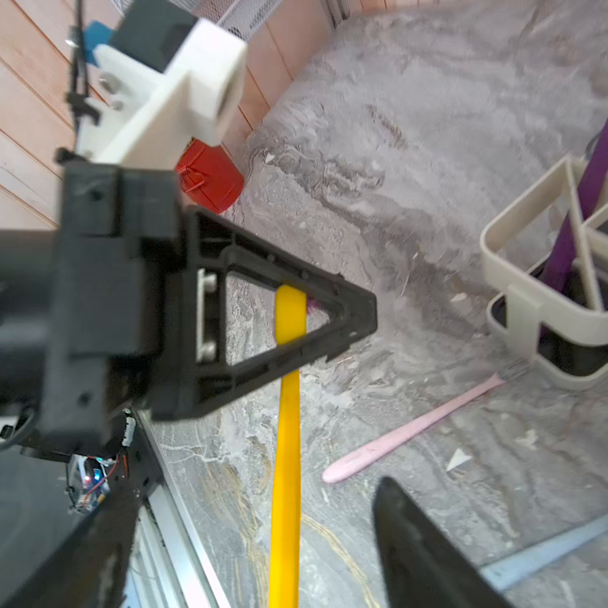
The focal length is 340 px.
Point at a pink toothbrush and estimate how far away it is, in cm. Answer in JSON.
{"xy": [381, 445], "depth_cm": 29.4}
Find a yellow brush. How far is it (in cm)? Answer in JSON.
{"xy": [292, 302], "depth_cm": 13.3}
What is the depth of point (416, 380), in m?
0.31
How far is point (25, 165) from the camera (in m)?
0.54
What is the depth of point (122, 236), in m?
0.10
